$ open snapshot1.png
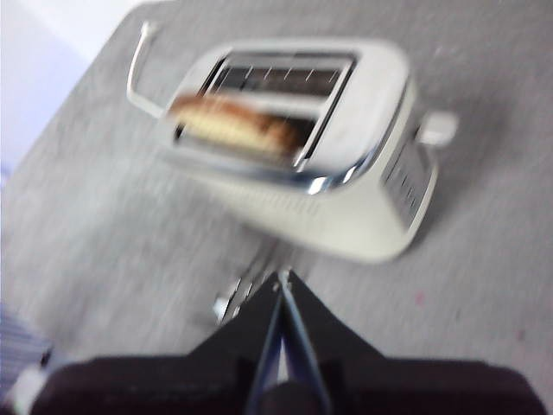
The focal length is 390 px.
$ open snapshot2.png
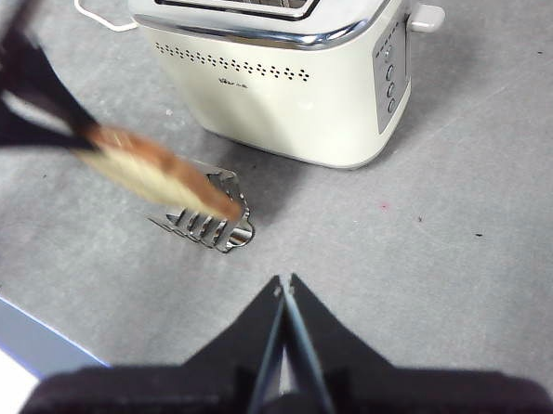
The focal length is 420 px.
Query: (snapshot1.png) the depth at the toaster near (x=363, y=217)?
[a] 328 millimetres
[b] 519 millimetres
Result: a
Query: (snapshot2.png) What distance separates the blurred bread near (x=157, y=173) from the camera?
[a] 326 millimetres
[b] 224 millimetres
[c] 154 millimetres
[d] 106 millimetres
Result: a
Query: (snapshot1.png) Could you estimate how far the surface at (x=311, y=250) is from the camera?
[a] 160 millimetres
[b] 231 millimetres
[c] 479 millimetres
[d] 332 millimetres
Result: c
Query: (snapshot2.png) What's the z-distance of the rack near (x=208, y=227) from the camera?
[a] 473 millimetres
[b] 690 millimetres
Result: a
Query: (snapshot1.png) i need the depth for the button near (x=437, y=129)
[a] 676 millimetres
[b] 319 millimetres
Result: b
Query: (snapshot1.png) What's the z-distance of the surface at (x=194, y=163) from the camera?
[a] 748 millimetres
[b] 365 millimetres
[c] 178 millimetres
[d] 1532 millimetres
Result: b
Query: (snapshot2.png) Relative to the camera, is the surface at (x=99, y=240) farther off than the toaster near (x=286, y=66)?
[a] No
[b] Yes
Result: b
